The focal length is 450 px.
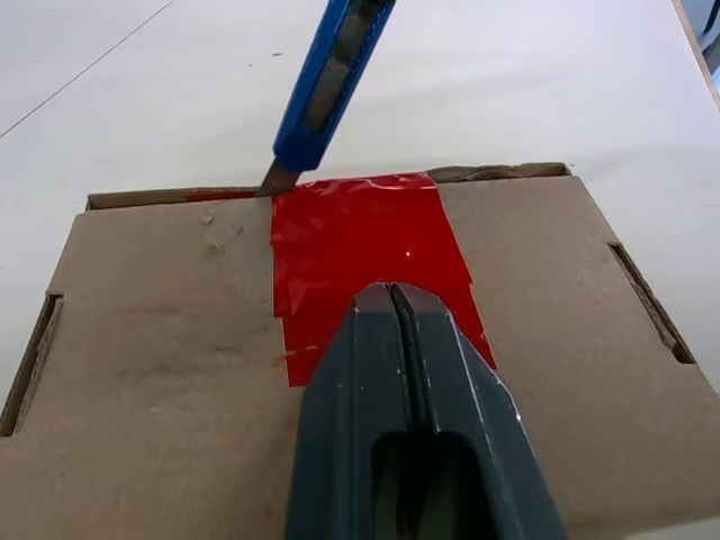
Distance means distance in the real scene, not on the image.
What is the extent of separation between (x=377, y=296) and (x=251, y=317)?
3.2cm

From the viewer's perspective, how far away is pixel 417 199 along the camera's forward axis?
123mm

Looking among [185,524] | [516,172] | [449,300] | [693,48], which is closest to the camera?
[185,524]

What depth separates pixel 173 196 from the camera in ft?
0.429

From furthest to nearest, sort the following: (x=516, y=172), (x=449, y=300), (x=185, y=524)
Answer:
1. (x=516, y=172)
2. (x=449, y=300)
3. (x=185, y=524)

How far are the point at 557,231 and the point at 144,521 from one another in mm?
113

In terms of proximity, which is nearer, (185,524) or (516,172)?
(185,524)

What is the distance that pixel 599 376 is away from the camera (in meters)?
0.094

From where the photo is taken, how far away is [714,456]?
0.269ft

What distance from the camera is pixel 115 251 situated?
11.5cm

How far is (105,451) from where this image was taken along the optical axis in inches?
3.30

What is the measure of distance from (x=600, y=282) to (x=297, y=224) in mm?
77

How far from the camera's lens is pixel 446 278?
10.8 cm

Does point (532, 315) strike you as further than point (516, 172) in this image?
No

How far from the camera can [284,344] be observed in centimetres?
9.7

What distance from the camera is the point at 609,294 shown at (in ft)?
0.349

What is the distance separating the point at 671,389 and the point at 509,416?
2.06 inches

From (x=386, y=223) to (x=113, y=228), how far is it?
2.92 inches

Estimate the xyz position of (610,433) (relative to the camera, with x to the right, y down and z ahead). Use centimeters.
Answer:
(4.9, 3.2, 8.7)

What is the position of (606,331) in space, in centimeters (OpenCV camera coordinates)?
(5.6, 1.4, 10.0)

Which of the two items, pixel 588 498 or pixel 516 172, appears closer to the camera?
pixel 588 498

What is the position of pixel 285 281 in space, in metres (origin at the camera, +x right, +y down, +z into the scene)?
(-0.018, 0.002, 0.107)
